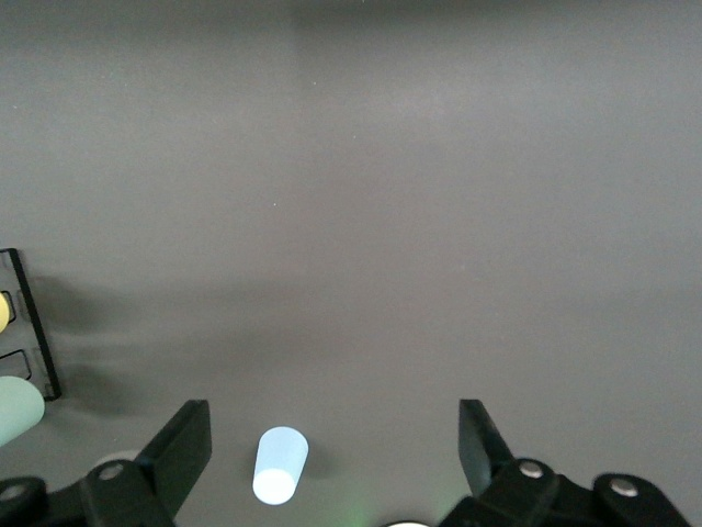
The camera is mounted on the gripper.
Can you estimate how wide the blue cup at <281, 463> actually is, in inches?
2.7 inches.
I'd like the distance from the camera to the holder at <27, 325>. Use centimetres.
59.5 centimetres.
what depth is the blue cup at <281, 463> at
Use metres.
0.579 metres.
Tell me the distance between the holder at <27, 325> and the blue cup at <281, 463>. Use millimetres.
408 millimetres.
